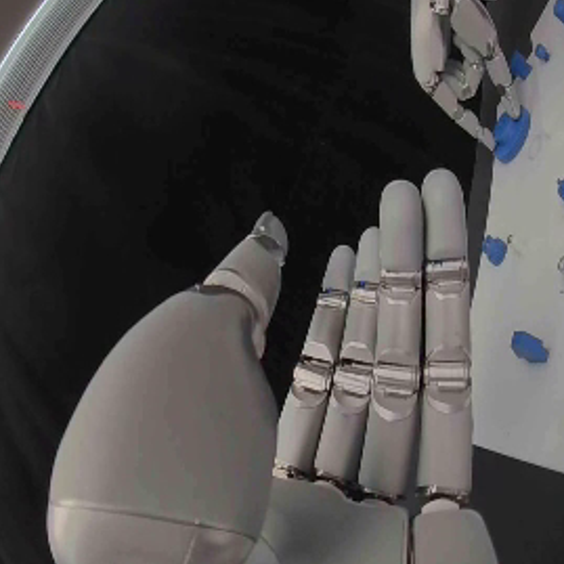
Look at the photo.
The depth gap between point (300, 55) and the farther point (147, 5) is 15.6 centimeters.
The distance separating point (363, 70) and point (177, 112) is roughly 51.0 centimeters.
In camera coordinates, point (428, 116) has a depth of 65.3 centimeters.
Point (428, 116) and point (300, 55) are 35.9 centimeters apart.
